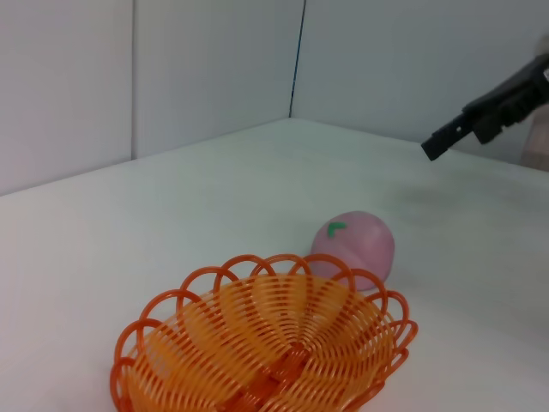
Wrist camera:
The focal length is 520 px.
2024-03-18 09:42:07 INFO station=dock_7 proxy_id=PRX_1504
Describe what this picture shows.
An orange woven basket sits on a white surface with a pink, rounded object with a green mark behind it, while a dark object reaches in from the right.
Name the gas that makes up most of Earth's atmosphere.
Nitrogen
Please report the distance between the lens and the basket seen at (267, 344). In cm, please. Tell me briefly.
27.8 centimetres, roughly.
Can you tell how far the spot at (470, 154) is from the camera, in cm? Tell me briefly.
That's 76.2 centimetres.
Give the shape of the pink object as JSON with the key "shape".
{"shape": "rounded"}
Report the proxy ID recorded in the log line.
PRX_1504
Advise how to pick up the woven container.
Grip its looped rim gently.
